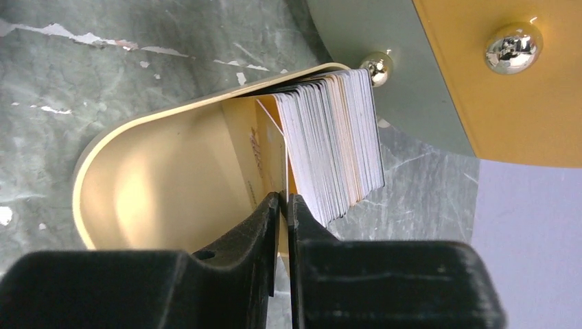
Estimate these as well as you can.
1. how far behind the spot at <320, 79>, depth-wise, is the spot at <469, 179> (cm)? Return JSON.
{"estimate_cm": 30.2}
2. how far behind the spot at <73, 116>, depth-wise, is the spot at <323, 216> (cm)? Return JSON.
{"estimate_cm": 3.5}
3. how far behind the spot at <259, 214>, depth-wise, is the spot at <481, 206> (cm)? Return JSON.
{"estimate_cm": 38.6}
4. How far into the scene is the spot at <254, 55>, counting from the camera (cm)? Return JSON.
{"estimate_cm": 20.6}
5. Please give distance of the spot at <481, 206> from the spot at <320, 79>. (Unit: cm) Return JSON.
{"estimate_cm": 46.1}
